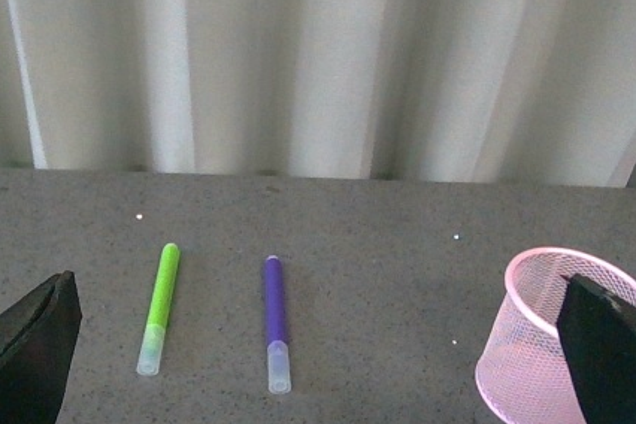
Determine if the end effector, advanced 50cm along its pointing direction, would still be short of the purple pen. No
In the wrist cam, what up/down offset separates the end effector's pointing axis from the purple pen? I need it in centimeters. 25.8cm down
